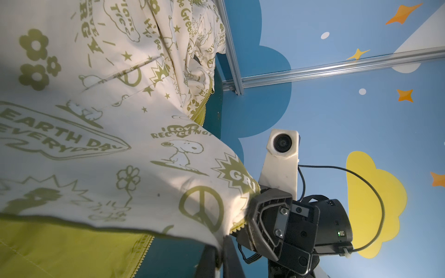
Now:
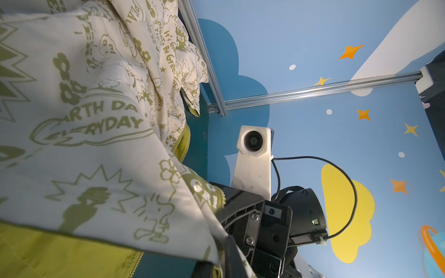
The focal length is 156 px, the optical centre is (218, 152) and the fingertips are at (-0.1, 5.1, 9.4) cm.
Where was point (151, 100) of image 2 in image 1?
[168, 66]
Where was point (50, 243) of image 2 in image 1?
[41, 230]
